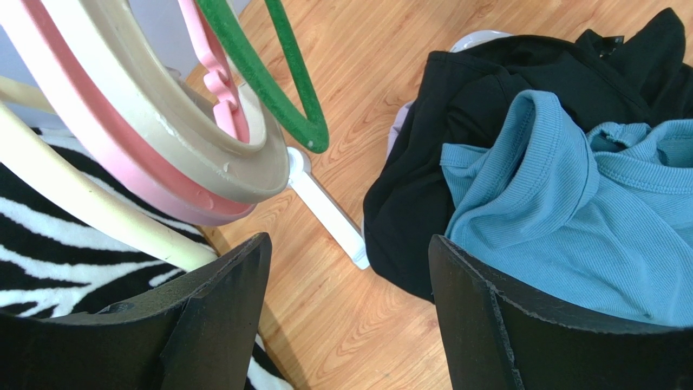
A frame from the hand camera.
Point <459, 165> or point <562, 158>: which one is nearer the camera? Point <562, 158>.
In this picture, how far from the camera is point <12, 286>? 13.6 inches.
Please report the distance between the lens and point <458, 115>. 12.4 inches.
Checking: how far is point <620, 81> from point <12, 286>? 23.4 inches.
